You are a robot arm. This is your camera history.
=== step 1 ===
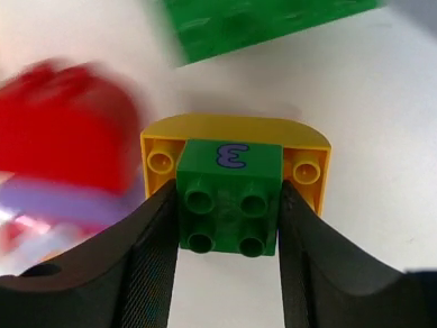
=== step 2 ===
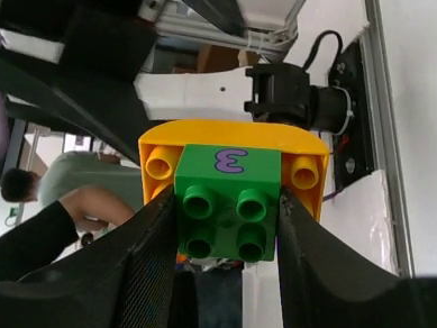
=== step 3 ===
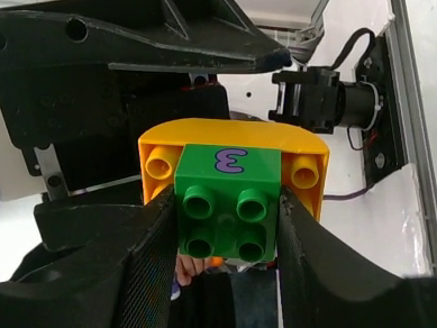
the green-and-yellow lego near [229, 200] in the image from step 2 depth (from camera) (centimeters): 13
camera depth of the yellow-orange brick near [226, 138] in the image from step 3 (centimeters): 15
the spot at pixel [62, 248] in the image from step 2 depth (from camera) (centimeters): 112
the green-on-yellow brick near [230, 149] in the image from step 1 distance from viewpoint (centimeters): 14
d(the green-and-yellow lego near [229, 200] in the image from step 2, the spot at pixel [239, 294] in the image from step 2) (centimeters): 110
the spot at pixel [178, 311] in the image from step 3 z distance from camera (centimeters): 107
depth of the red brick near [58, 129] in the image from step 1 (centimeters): 16
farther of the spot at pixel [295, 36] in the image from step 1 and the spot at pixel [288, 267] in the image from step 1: spot at pixel [295, 36] in the image from step 1
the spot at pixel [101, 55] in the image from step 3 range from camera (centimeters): 17
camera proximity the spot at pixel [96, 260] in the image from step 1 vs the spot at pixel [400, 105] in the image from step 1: spot at pixel [96, 260] in the image from step 1
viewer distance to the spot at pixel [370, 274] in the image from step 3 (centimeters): 7
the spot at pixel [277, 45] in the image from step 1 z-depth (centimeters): 16
